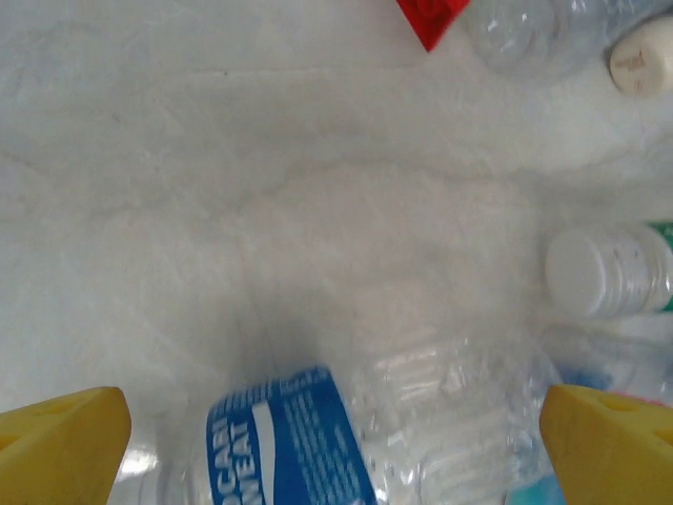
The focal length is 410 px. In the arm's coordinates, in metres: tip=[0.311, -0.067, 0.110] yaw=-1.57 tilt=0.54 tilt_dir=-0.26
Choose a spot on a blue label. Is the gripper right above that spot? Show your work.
Blue label: pixel (281, 442)
Going straight down, the gripper lands at: (300, 346)
Error right in the picture ≈ -0.011 m
Error up in the picture ≈ -0.020 m
Picture right, in the arm's axes = (cos(yaw), sin(yaw)) = (cos(-1.57), sin(-1.57)) = (0.001, -1.000)
Picture up, in the arm's axes = (-sin(yaw), cos(yaw)) = (1.000, 0.001)
Move = error right · picture right + error up · picture up = -0.011 · (0.001, -1.000) + (-0.020) · (1.000, 0.001) = (-0.020, 0.011) m
Target = tip + move = (0.311, -0.067) + (-0.020, 0.011) = (0.291, -0.056) m
Distance to move = √((-0.020)² + 0.011²) = 0.023 m
Lined up (within 0.02 m)? 0.023 ≥ 0.02, so no
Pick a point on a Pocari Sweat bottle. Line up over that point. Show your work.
Pocari Sweat bottle: pixel (431, 425)
Going straight down, the gripper lands at: (300, 346)
Error right in the picture ≈ 0.061 m
Error up in the picture ≈ -0.038 m
Picture right, in the arm's axes = (cos(yaw), sin(yaw)) = (cos(-1.57), sin(-1.57)) = (0.001, -1.000)
Picture up, in the arm's axes = (-sin(yaw), cos(yaw)) = (1.000, 0.001)
Move = error right · picture right + error up · picture up = 0.061 · (0.001, -1.000) + (-0.038) · (1.000, 0.001) = (-0.038, -0.061) m
Target = tip + move = (0.311, -0.067) + (-0.038, -0.061) = (0.273, -0.128) m
Distance to move = √((-0.038)² + (-0.061)²) = 0.072 m
Lined up to begin with (within 0.02 m)? 0.072 ≥ 0.02, so no
